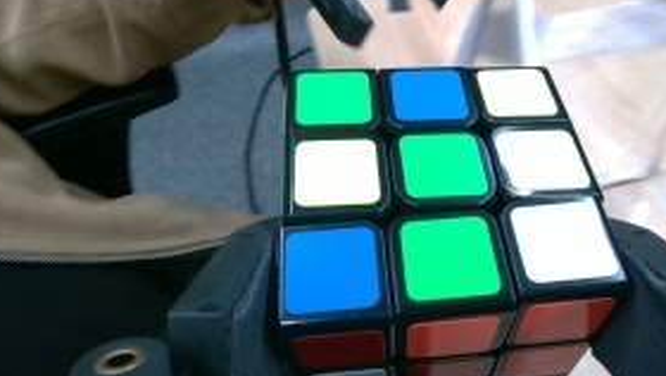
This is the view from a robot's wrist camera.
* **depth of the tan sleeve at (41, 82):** 40.7cm
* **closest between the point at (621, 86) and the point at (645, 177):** The point at (645, 177)
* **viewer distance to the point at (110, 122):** 45.2cm
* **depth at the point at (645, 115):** 41.9cm
